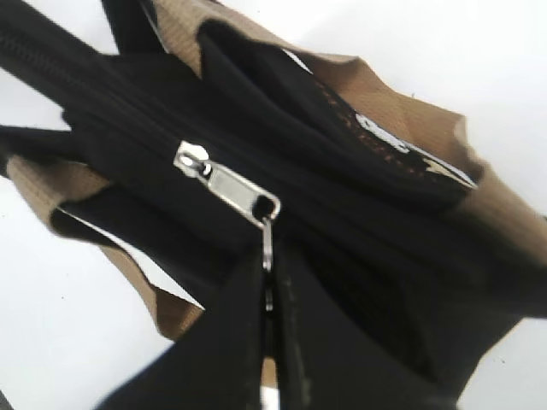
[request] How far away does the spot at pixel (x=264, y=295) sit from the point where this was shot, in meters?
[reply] In this image, the depth of the spot at pixel (x=264, y=295) is roughly 0.10 m.
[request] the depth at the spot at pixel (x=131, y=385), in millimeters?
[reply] The distance between the lens and the spot at pixel (x=131, y=385) is 60 mm.
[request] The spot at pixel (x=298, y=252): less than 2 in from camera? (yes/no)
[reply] no
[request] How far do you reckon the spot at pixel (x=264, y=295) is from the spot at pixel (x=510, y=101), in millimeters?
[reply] The distance of the spot at pixel (x=264, y=295) from the spot at pixel (x=510, y=101) is about 249 mm.
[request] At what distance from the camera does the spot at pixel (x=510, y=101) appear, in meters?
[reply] The camera is separated from the spot at pixel (x=510, y=101) by 0.27 m.
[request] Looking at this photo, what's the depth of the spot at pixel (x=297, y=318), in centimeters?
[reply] The z-distance from the camera to the spot at pixel (x=297, y=318) is 8 cm.
